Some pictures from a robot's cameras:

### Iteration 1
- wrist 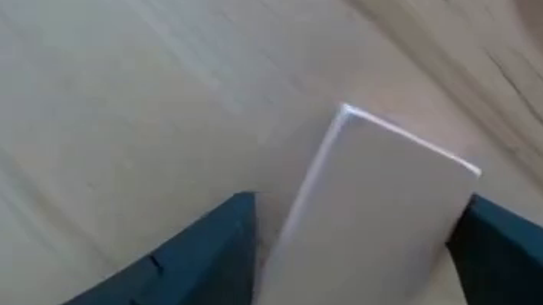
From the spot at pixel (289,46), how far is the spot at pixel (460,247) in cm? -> 5.3 centimetres

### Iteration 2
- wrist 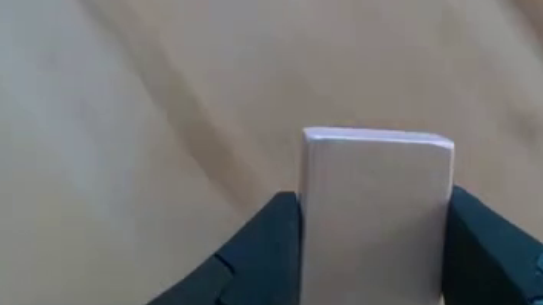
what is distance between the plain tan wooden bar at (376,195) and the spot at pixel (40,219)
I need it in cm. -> 10.9 centimetres
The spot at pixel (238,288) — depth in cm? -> 6.6 centimetres
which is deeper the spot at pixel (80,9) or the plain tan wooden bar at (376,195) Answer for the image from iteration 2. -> The spot at pixel (80,9)
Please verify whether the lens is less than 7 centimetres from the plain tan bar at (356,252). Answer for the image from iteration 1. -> No

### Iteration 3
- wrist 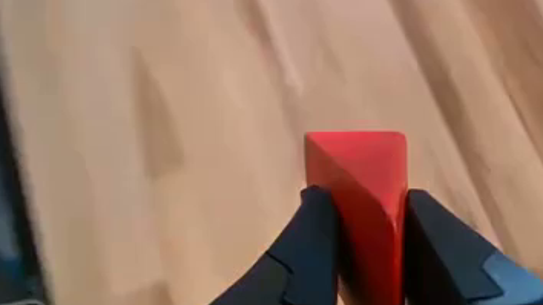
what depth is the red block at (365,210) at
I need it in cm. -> 9.4 centimetres

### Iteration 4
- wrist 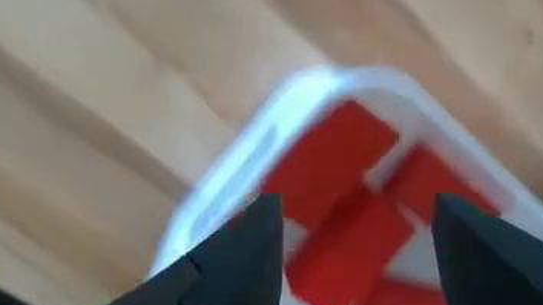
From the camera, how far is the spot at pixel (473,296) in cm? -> 8.3 centimetres
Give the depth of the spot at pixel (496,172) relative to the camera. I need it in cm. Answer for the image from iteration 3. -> 30.8 centimetres
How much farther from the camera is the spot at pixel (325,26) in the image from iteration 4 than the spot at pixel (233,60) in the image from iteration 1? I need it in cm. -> 13.5 centimetres
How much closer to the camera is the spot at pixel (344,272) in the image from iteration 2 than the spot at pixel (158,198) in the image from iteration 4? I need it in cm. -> 15.2 centimetres
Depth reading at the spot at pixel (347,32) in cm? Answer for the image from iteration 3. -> 35.3 centimetres
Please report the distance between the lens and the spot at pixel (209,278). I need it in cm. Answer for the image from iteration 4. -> 6.9 centimetres
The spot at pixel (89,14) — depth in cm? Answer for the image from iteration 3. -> 42.5 centimetres
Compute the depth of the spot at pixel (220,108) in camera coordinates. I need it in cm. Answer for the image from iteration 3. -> 37.5 centimetres
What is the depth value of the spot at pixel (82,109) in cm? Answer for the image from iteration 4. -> 22.8 centimetres
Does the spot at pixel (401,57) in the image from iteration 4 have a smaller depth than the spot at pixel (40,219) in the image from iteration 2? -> No
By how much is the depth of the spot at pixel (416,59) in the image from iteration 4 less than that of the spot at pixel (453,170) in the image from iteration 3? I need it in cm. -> 7.4 centimetres
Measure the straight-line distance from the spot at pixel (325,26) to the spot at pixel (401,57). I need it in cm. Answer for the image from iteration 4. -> 4.2 centimetres
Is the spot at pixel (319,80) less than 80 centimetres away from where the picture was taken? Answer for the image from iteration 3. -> Yes
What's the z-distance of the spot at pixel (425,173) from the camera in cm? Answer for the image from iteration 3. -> 32.2 centimetres
